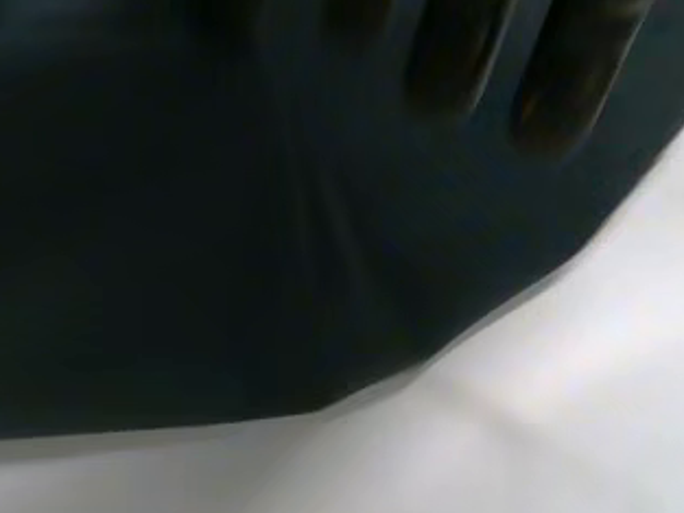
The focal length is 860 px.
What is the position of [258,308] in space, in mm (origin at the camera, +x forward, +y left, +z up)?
(210, 21, -13)

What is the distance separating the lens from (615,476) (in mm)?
253

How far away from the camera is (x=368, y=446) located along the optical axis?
0.712 feet

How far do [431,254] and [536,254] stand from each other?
0.155 ft

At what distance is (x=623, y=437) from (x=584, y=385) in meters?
0.018

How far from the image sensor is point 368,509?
207 mm

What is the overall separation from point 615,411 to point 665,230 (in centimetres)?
9.6

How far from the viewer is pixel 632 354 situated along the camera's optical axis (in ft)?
0.938

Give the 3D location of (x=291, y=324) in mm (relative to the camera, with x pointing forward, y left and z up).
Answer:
(213, 13, -17)

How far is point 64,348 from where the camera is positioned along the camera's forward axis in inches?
7.14

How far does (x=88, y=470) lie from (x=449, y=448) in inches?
3.77

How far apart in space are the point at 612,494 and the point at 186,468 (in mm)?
125

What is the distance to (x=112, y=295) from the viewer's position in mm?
191

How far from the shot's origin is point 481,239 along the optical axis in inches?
10.48

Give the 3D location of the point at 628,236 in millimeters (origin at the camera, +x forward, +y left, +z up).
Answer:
(321, -101, 7)

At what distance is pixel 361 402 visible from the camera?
0.732 feet

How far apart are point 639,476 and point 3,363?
180 mm

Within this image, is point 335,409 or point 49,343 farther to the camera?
point 335,409

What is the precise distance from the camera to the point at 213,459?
7.62 inches
